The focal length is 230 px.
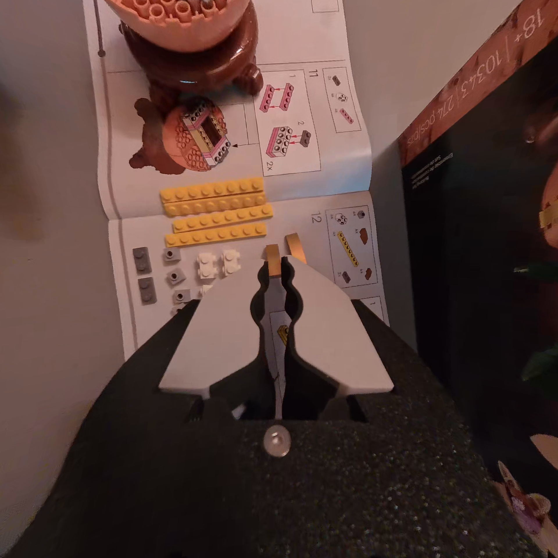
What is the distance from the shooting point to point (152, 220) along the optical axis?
0.505 feet

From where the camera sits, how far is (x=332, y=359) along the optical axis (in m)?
0.071

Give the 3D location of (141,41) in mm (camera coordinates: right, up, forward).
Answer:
(-77, 133, 131)

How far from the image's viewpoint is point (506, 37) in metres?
0.094

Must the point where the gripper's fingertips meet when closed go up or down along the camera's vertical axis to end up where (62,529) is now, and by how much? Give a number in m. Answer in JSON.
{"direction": "down", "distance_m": 0.052}

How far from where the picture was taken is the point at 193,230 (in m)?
0.153

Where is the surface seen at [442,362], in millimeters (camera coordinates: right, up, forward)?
(98, -50, 140)

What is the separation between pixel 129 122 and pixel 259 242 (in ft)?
0.383

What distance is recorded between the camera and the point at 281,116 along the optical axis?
0.521ft

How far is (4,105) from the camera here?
150mm

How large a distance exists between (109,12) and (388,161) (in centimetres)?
21.4

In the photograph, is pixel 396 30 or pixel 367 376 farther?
pixel 396 30

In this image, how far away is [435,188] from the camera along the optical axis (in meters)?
0.136

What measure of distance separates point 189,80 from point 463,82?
0.144m

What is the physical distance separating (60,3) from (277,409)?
30.5 centimetres

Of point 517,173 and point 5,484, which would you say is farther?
point 5,484

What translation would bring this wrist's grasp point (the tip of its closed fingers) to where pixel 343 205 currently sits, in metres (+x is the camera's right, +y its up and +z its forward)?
(0.047, 0.041, 0.019)

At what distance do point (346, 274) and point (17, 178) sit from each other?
0.730 feet

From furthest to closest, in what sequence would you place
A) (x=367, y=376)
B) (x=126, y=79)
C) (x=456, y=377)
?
(x=126, y=79), (x=456, y=377), (x=367, y=376)

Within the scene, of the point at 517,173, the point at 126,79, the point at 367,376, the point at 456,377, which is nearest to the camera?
the point at 367,376

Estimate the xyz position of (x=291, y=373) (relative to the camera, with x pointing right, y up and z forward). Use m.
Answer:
(0.004, -0.031, 0.076)

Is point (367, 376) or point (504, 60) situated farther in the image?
point (504, 60)

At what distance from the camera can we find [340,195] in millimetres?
164

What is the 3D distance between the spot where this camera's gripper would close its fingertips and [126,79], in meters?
0.159

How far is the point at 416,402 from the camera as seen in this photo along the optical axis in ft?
0.198

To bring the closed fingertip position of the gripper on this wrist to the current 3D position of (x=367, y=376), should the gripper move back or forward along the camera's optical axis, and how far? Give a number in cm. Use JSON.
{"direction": "back", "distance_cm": 7.7}

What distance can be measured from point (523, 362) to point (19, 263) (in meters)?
0.271
